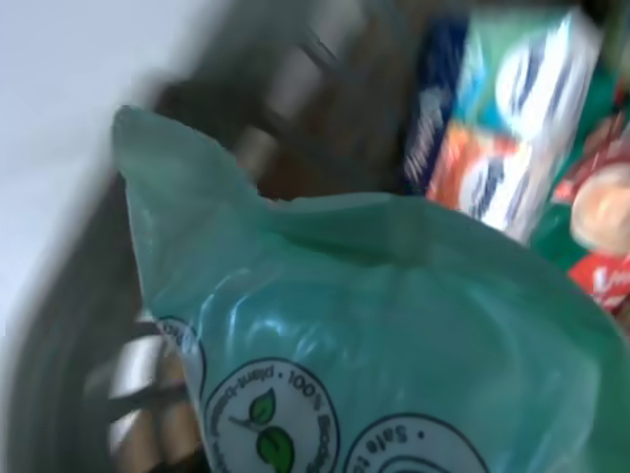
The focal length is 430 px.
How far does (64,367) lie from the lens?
201 mm

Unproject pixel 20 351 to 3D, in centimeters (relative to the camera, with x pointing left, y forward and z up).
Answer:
(13.5, 20.3, -5.3)

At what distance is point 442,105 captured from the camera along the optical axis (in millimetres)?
213

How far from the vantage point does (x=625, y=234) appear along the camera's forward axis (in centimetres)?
21.2

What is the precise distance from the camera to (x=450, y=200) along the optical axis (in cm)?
21.3

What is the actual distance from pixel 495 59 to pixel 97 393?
247 millimetres

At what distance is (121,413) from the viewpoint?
0.696 ft

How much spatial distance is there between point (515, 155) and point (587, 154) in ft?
0.194

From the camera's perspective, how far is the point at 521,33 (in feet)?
0.632

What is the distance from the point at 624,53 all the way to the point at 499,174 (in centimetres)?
9.7

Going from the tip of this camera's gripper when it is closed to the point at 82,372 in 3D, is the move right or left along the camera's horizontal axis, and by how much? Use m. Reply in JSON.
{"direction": "left", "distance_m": 0.113}

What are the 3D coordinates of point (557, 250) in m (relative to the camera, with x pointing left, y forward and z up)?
(-0.137, 0.232, -0.008)

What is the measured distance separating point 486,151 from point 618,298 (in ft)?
0.364

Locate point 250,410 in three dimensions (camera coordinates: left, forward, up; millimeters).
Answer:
(10, 67, -27)

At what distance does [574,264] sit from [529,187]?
0.199ft

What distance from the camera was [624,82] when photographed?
21.6cm

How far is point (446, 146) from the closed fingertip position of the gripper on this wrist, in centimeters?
15.5

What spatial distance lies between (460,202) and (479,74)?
2.50 inches

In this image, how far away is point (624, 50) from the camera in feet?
0.692

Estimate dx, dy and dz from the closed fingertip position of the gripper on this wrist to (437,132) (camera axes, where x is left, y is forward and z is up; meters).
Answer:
(-0.058, 0.120, 0.087)

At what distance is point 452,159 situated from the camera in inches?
8.36
